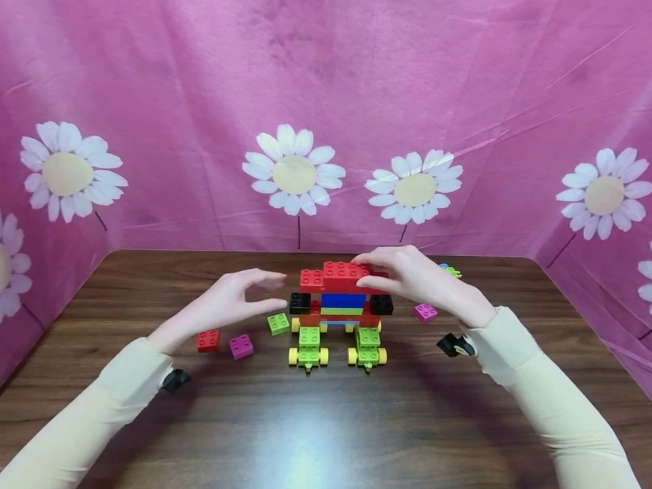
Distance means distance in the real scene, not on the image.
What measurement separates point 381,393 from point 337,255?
0.36m

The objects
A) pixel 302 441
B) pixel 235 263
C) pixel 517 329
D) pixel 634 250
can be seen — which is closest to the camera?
pixel 517 329

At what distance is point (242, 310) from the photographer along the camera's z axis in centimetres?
40.3

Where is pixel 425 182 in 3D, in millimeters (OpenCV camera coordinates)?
(186, -128, 575)

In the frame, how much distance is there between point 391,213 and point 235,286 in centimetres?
36.2

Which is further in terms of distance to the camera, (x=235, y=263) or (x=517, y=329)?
(x=235, y=263)

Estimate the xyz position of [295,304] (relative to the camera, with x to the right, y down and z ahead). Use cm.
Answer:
(-4.5, 9.9, 47.0)

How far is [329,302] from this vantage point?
18.30 inches

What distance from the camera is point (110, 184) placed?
59.3cm

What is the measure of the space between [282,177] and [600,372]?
0.67 m

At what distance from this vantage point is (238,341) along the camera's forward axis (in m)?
0.51

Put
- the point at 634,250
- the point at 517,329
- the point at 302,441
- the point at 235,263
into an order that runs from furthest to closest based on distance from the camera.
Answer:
the point at 235,263 → the point at 634,250 → the point at 302,441 → the point at 517,329

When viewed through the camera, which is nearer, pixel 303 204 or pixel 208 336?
pixel 208 336

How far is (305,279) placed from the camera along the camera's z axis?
43.6 cm

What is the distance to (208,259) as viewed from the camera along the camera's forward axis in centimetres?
72.6

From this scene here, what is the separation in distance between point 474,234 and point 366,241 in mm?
250

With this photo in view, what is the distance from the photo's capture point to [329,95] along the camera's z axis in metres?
0.47

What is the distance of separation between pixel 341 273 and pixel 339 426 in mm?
240

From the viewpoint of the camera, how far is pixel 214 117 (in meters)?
0.49

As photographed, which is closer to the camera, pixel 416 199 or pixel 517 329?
pixel 517 329

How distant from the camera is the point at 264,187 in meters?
0.58

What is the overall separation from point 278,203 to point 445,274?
0.36m

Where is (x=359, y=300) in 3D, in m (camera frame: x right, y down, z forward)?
(0.050, 0.091, 0.460)
